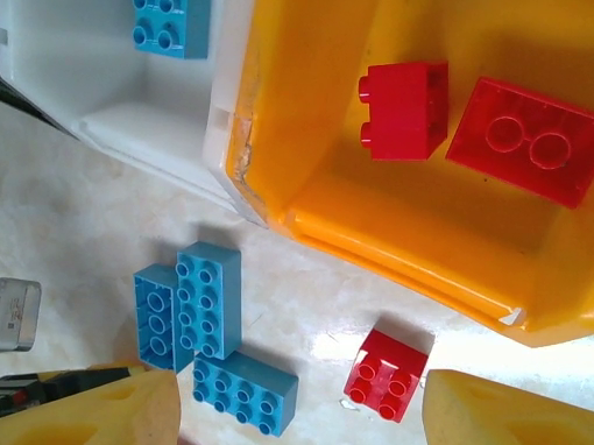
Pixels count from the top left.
<question>Sliding the red lego seen at <405, 94> straight sideways out of the frame, which way is the shorter trip, left or right?</question>
<answer>right</answer>
<question>If I poke the red lego seen at <405, 94> on its left side, will it slide toward the centre of the photo?</question>
<answer>no</answer>
